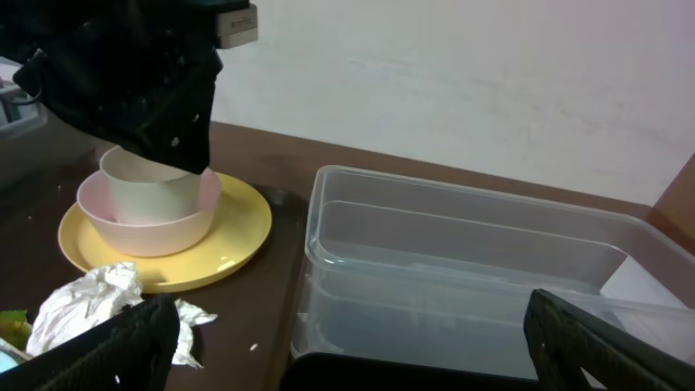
If this photo were rotated a quarter turn anticlockwise, which part would the yellow plate at (189, 269) end up in, top or bottom?
Answer: bottom
If this photo were flipped top-to-bottom, on which side of centre would the yellow plate at (189, 269) be: right or left?
Answer: left
